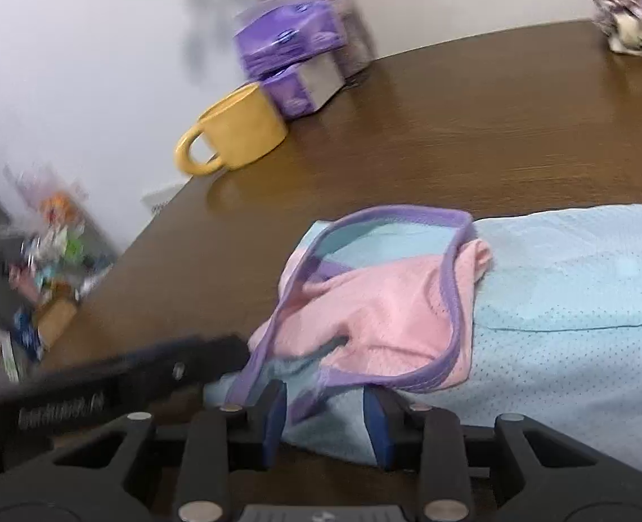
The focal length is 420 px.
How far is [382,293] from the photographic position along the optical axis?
0.187 m

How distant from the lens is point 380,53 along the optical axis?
0.681 m

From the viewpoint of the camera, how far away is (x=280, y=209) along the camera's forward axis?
1.217 feet

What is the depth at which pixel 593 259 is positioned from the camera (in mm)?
168

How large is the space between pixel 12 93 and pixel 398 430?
1.850m

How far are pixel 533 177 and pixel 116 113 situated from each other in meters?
1.197

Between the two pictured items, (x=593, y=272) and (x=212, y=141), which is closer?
(x=593, y=272)

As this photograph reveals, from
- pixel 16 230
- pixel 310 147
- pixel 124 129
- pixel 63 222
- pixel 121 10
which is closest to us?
pixel 310 147

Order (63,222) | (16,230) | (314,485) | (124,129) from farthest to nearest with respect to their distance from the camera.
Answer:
(16,230) → (63,222) → (124,129) → (314,485)

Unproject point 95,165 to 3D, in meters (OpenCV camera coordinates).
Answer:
(-0.808, -0.352, 1.329)

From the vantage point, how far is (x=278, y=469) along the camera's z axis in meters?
0.176

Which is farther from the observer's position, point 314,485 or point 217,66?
point 217,66

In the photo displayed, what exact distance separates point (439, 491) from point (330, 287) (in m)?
0.156

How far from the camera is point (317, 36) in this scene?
48.8 cm

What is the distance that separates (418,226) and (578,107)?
0.667ft

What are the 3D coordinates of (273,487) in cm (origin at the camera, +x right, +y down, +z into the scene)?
(-2.2, 10.2, 16.9)

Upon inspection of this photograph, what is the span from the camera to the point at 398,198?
0.969 feet

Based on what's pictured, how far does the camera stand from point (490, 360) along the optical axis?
0.158 m

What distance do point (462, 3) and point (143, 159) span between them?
1.004m

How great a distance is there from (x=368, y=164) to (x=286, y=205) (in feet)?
0.264

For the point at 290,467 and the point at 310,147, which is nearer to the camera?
the point at 290,467

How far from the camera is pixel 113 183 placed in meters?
1.362

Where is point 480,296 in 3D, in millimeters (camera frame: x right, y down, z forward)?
(73, 16, 183)
